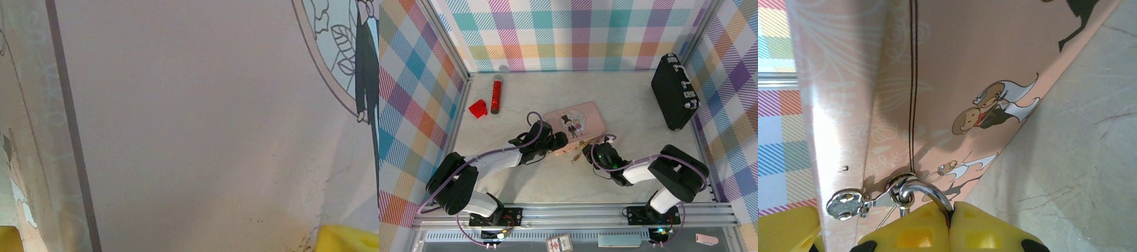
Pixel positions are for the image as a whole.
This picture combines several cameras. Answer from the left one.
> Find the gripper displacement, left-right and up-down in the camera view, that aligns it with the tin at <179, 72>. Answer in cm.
0.2 right, 4.7 up
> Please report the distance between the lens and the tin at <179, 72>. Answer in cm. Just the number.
7.2
